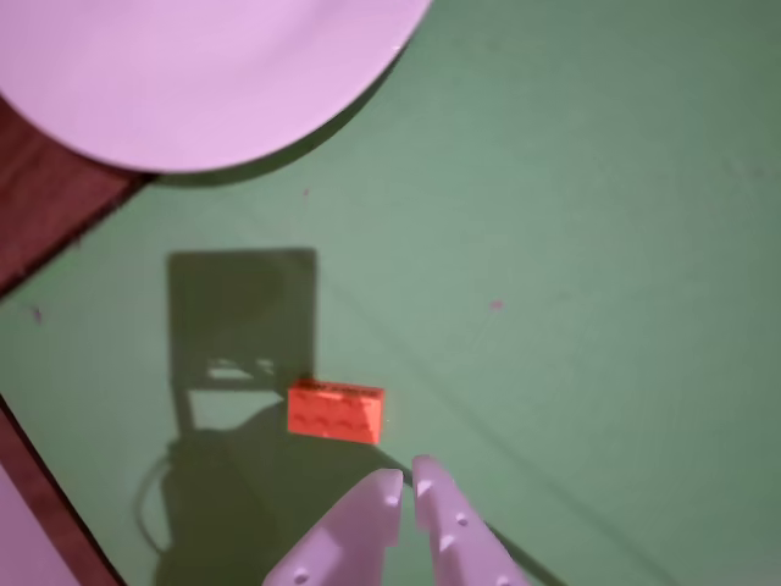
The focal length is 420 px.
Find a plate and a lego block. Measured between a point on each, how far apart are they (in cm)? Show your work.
Plate: pixel (184, 75), depth: about 15.5 cm
Lego block: pixel (336, 409), depth: about 15.5 cm
Difference across the image: about 13.4 cm
Depth difference = 15.5 - 15.5 = 0.0 cm
Straight-line distance = sqrt(difference across the image^2 + depth difference^2) = sqrt(13.4^2 + 0.0^2) = 13.4 cm
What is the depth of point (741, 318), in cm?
13.4
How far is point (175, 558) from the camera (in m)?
0.188
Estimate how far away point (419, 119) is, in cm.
14.8
